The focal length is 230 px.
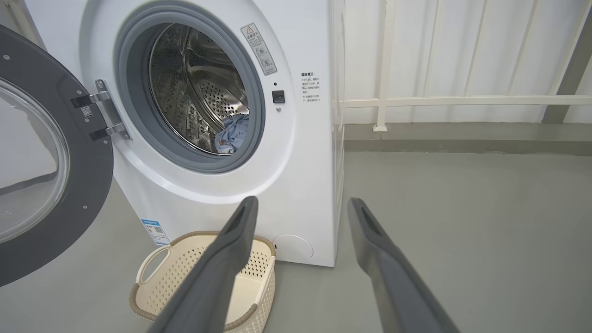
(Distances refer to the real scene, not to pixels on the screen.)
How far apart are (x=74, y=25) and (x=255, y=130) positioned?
378 mm

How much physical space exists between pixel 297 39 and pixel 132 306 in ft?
1.821

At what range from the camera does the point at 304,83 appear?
1.179 feet

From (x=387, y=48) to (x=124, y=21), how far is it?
0.919m

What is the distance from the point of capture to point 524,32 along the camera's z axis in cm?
84.7

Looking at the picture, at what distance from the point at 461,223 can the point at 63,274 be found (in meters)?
1.205

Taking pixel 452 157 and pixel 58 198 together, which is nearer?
pixel 58 198

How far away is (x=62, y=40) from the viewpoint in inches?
16.07

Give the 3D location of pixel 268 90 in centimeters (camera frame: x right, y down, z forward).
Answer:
(-4.7, -13.2, 39.4)

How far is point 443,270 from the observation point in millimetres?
539

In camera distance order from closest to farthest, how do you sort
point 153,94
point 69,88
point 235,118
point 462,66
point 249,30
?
point 249,30 → point 69,88 → point 153,94 → point 235,118 → point 462,66

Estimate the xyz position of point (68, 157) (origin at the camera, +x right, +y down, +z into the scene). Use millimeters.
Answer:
(-427, -18, 411)

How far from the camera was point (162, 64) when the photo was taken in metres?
0.543

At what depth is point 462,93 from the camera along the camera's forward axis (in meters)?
1.012

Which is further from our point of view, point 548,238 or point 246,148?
point 548,238

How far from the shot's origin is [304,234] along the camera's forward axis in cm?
52.3

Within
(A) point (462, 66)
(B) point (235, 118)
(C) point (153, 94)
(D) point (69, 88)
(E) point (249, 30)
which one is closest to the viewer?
(E) point (249, 30)

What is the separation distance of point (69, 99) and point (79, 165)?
0.126 m

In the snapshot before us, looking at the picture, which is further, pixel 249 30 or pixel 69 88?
pixel 69 88

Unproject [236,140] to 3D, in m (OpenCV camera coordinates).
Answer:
(-0.149, -0.066, 0.575)

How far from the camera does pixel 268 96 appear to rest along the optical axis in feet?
1.312

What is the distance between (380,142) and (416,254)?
621 mm

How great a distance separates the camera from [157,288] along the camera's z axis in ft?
1.633
